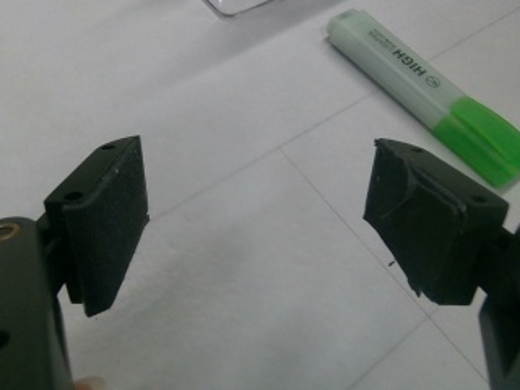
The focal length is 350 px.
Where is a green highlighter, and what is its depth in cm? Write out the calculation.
Pixel: (481, 137)
Edge pixels: (413, 114), (445, 77)
Size in the image = √((445 − 413)² + (114 − 77)²) = 49 px
Physical size ≈ 2.4 cm
Distance = focal length × physical size / size in the image = 350 × 2.4 / 49 = 17.1 cm
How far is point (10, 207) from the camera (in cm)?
14.6
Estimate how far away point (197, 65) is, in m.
0.189
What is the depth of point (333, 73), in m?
0.190
